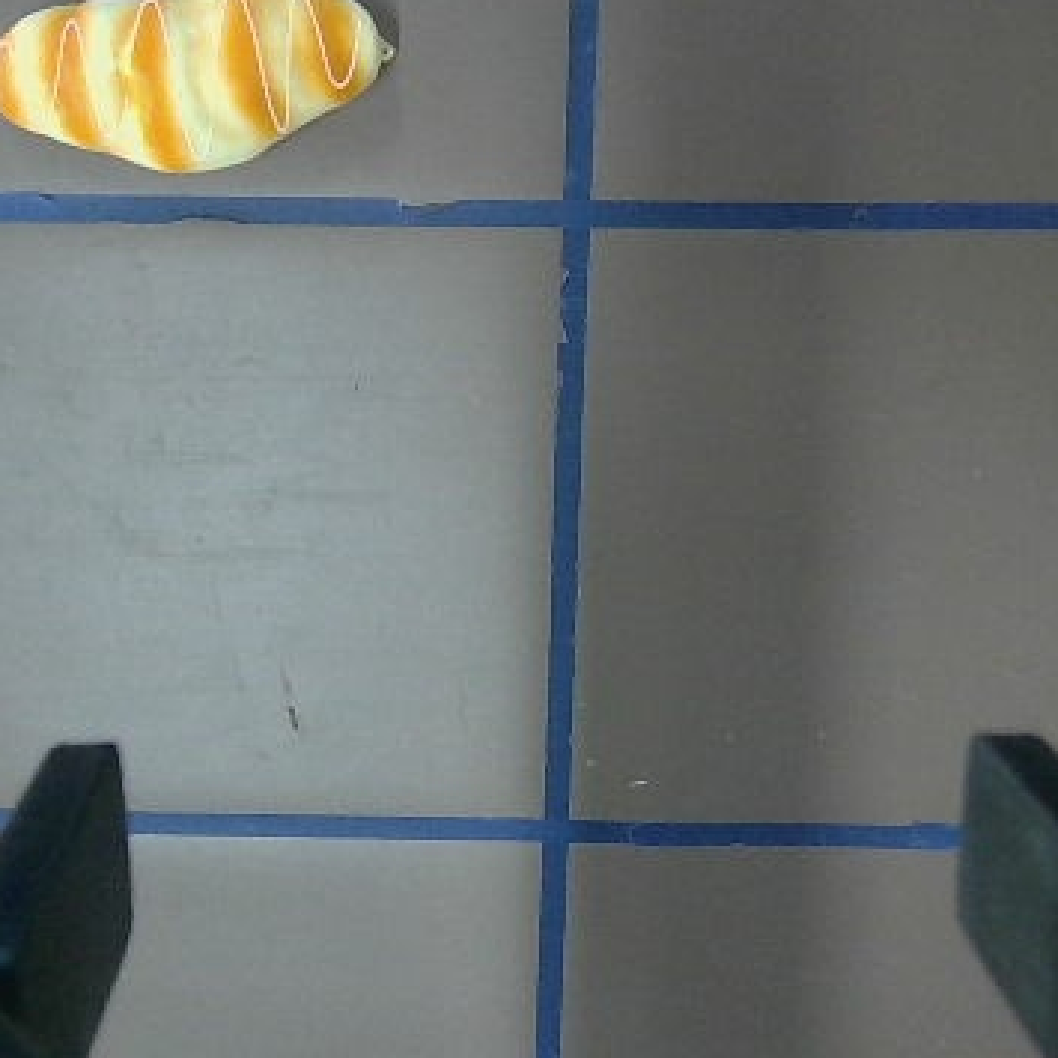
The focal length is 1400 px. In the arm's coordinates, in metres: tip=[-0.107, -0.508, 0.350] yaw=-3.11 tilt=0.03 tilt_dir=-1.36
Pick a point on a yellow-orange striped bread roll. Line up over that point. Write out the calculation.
Yellow-orange striped bread roll: pixel (177, 78)
Where the gripper would land: (505, 370)
Error right in the image: about -0.107 m
Error up in the image: about 0.102 m
Image right, in the arm's axes = (cos(yaw), sin(yaw)) = (cos(-3.11), sin(-3.11)) = (-1.000, -0.032)
Image up, in the arm's axes = (-sin(yaw), cos(yaw)) = (0.032, -1.000)
Move = error right * image right + error up * image up = -0.107 * (-1.000, -0.032) + 0.102 * (0.032, -1.000) = (0.110, -0.099) m
Target = tip + move = (-0.107, -0.508) + (0.110, -0.099) = (0.003, -0.607) m
Length of the move = sqrt(0.110^2 + (-0.099)^2) = 0.148 m
Already lined up (within 0.02 m)? 0.148 >= 0.02, so no
